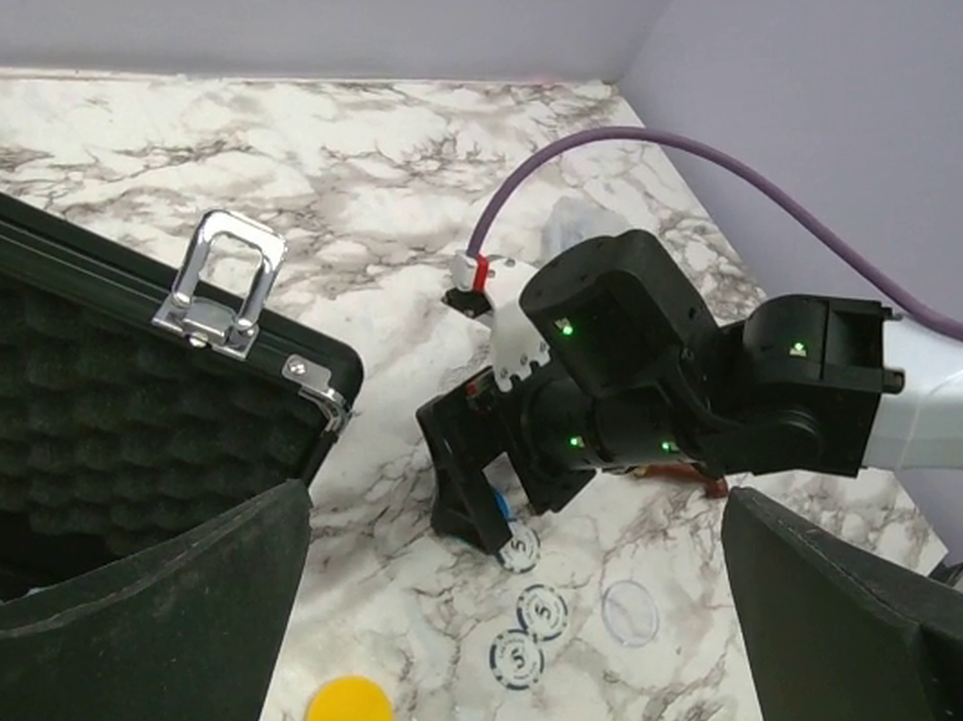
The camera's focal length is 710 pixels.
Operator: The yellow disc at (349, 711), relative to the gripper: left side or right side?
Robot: Left
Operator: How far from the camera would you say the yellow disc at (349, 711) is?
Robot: 40.9 cm
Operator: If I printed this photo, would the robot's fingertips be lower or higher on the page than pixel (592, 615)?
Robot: Higher
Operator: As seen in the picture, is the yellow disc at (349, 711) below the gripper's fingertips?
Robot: Yes
